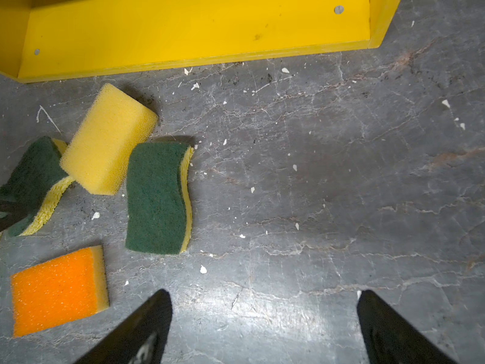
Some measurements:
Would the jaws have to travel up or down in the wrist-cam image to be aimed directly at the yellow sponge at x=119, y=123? Up
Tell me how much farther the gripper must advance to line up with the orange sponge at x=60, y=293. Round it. Around 9 cm
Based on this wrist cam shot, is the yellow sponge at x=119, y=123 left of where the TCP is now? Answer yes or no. Yes
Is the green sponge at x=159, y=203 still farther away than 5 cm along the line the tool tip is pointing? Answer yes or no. Yes
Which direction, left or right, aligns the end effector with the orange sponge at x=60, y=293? Left
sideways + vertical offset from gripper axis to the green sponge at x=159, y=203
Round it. Left 11 cm, down 3 cm
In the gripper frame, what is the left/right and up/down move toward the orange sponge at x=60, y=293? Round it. Left 23 cm, down 12 cm
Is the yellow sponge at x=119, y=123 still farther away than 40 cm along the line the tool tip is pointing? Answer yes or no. No
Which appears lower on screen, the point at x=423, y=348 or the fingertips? The point at x=423, y=348
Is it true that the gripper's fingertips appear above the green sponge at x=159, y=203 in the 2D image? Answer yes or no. No
